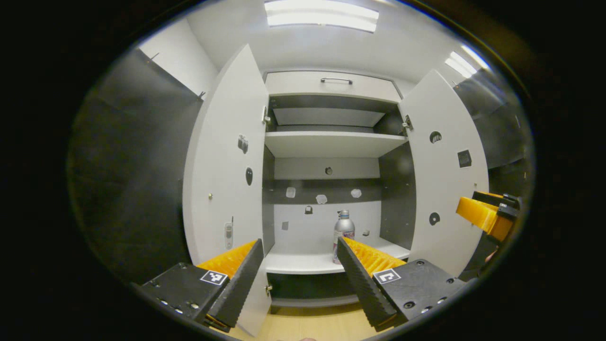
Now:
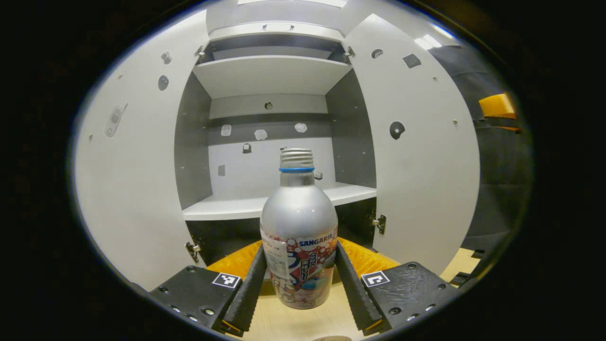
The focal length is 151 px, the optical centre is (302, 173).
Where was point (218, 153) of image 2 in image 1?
[283, 211]
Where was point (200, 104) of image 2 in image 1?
[267, 169]
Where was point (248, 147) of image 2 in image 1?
[310, 208]
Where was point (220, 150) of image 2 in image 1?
[285, 209]
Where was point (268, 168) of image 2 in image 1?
[327, 228]
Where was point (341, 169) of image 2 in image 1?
[385, 229]
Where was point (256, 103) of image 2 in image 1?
[317, 168]
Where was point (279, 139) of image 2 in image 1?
[336, 203]
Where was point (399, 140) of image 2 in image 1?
[434, 227]
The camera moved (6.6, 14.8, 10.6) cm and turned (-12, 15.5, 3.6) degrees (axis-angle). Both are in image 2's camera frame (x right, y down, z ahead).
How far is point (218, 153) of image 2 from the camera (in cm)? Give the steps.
Match in image 1: (283, 211)
Lens distortion: too large to triangulate
Depth by eye ≈ 48.4 cm
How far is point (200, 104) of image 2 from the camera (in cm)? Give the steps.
Match in image 1: (267, 169)
Lens distortion: too large to triangulate
Depth by eye ≈ 36.6 cm
